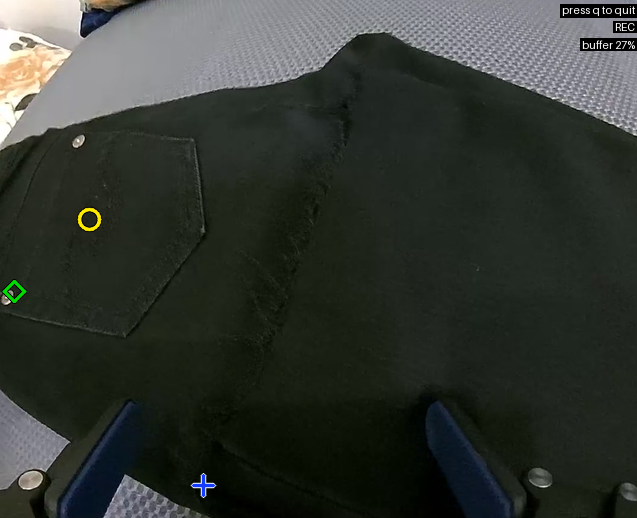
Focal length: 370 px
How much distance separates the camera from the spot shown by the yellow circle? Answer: 170 mm.
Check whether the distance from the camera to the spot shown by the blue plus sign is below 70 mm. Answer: Nope.
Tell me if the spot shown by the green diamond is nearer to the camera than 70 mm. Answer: Nope.
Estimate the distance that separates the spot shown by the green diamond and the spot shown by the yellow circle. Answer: 66 mm.
